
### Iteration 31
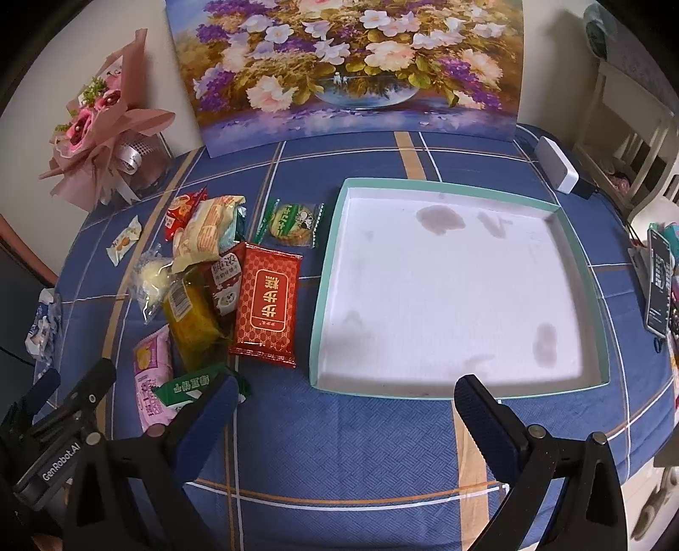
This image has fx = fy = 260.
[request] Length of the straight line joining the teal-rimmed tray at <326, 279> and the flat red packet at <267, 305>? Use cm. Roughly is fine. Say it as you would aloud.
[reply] six centimetres
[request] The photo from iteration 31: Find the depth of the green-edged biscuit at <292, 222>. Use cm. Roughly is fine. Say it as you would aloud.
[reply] twenty-seven centimetres

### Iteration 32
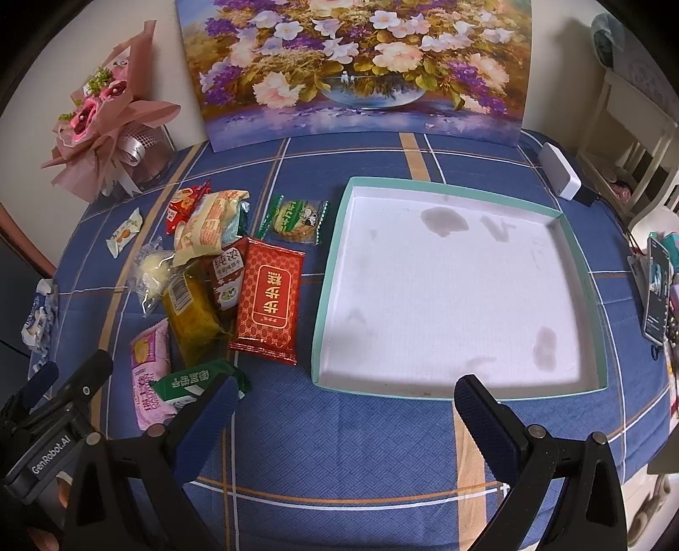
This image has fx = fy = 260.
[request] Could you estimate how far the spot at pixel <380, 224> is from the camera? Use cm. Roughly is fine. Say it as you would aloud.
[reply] twenty-eight centimetres
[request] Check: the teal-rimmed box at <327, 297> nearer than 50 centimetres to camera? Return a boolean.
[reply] true
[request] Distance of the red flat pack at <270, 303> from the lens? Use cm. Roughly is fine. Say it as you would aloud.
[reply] twenty-three centimetres

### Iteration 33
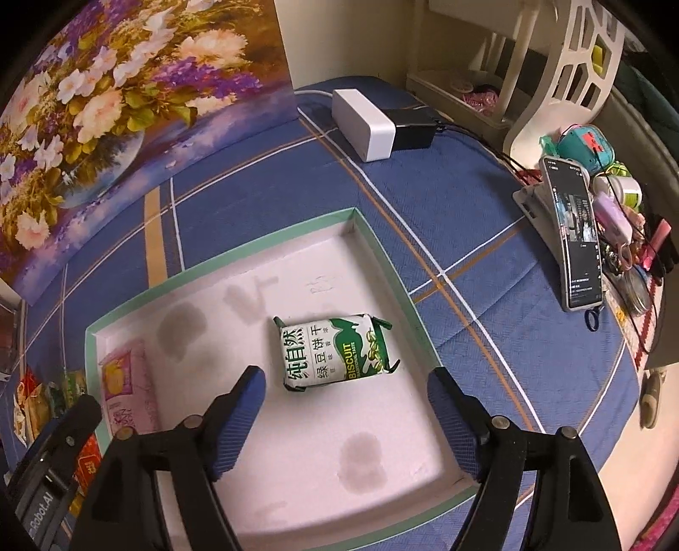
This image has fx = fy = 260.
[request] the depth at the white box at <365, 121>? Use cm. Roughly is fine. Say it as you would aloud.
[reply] twenty-two centimetres
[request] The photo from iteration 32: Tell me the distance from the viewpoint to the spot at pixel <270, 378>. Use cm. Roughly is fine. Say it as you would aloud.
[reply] twenty-two centimetres
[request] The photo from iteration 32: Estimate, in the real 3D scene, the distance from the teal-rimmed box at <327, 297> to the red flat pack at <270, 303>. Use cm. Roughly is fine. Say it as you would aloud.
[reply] five centimetres
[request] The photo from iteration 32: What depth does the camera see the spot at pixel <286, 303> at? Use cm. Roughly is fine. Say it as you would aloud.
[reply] twenty-four centimetres
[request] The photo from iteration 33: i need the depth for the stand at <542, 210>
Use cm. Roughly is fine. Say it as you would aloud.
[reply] twenty-three centimetres
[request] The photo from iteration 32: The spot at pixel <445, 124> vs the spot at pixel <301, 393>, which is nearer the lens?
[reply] the spot at pixel <301, 393>
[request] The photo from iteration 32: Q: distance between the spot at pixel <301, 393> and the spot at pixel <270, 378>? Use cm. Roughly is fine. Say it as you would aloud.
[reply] three centimetres
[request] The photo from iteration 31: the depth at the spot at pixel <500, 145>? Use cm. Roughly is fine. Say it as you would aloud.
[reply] thirty-five centimetres
